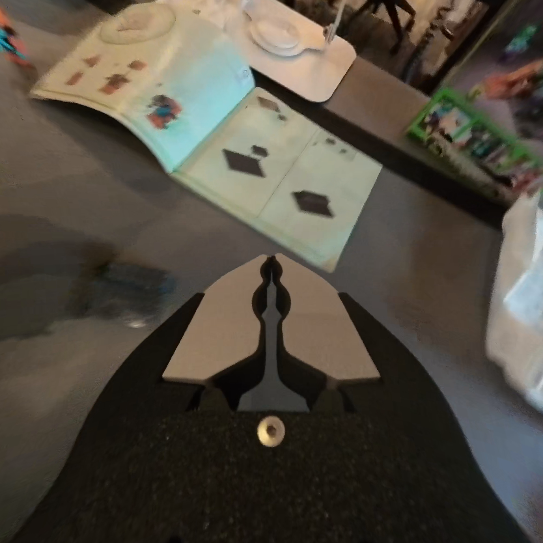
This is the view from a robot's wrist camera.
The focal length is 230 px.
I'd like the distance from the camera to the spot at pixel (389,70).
about 157.1 cm
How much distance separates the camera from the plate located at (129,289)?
about 19.7 cm
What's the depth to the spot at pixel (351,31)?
about 163.2 cm
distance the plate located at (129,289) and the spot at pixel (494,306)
about 36.8 cm
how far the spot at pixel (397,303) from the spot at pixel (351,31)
about 227.6 cm
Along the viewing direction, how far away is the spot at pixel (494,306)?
about 24.6 cm
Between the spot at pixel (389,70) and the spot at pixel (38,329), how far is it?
about 223.0 cm
